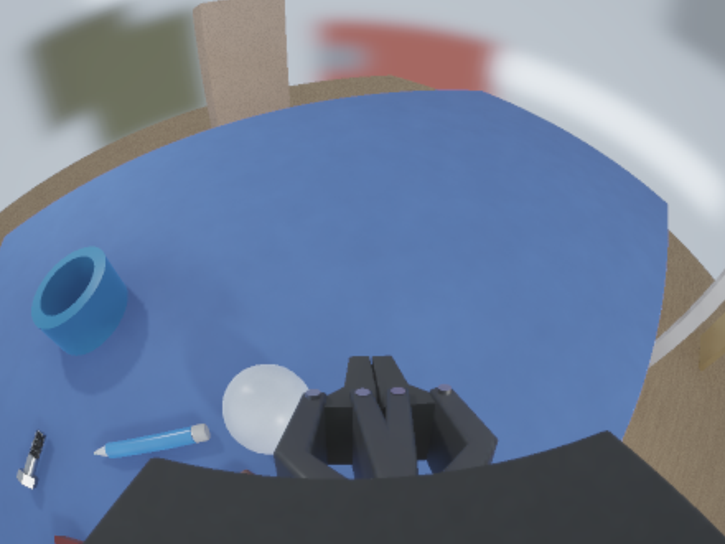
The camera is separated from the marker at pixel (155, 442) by 0.15 m.
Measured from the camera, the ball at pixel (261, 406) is 0.14 m away.
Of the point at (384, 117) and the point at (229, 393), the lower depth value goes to the point at (229, 393).
